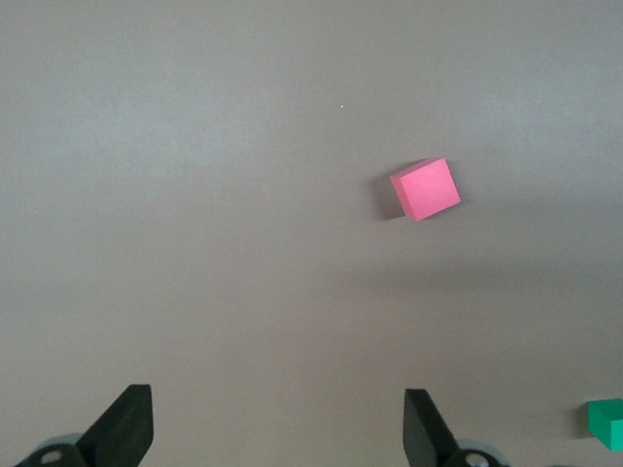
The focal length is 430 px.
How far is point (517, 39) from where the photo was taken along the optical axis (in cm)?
56.1

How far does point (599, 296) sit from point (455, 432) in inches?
11.50

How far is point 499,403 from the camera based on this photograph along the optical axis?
64.2 cm

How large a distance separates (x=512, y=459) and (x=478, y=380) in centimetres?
15.1

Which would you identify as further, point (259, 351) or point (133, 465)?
point (259, 351)

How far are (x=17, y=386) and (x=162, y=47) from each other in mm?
544

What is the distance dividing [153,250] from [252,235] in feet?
0.471

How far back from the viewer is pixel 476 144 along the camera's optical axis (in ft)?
1.910

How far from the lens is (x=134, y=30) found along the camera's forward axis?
55.5 centimetres

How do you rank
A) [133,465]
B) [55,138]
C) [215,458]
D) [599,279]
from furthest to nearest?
[215,458] > [599,279] > [55,138] > [133,465]

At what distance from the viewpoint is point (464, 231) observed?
23.66 inches

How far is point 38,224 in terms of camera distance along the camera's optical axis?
59.5cm

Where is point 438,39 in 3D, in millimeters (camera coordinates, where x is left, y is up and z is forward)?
(-163, 249, 560)

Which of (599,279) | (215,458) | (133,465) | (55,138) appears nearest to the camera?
(133,465)

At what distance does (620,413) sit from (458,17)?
598 mm

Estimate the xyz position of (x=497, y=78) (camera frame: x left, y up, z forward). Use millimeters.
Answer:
(-243, 203, 569)

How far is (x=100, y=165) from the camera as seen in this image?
58.2 cm

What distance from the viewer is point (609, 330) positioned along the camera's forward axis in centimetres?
62.6

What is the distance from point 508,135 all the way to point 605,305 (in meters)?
0.291

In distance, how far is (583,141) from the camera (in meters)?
0.583

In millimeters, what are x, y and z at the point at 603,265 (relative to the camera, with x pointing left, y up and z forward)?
(-416, -45, 611)

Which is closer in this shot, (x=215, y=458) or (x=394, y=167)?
(x=394, y=167)

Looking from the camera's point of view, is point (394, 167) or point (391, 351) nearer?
point (394, 167)
